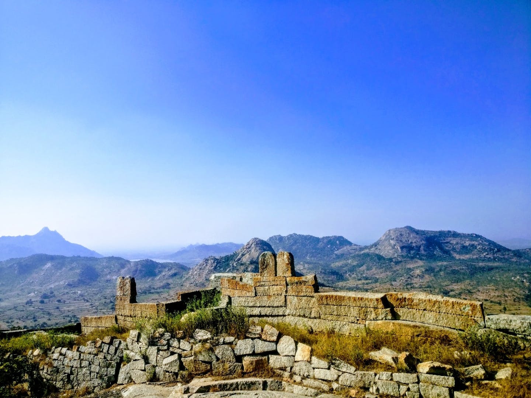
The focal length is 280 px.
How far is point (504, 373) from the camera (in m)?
5.271
